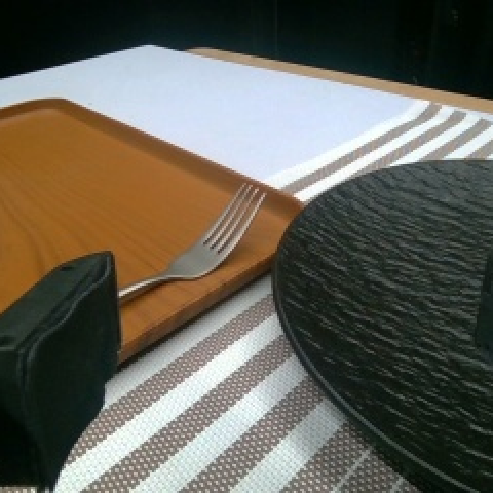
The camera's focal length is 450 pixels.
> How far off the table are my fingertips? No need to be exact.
72mm.
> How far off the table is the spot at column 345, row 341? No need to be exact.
18mm.
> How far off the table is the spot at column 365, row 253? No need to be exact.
16mm.
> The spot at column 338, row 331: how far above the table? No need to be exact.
18mm.
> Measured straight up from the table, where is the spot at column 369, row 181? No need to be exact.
24mm.
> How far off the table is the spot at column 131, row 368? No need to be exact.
0mm.
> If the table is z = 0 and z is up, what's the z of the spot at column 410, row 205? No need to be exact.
18mm.
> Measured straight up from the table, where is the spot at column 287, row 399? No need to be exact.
0mm.
